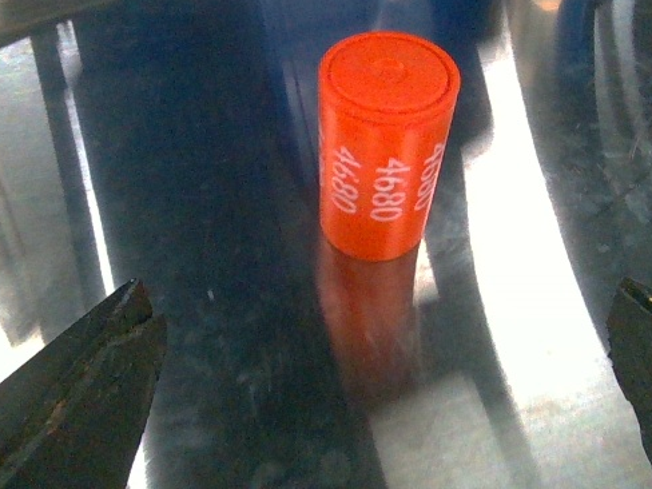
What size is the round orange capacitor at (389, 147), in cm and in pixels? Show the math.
Real size ≈ 9.2 cm
Endpoints: (389, 32), (389, 258)
Apparent size = 258 - 32 = 226 px
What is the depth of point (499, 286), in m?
0.228
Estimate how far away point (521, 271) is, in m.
0.234
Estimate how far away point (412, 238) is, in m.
0.227
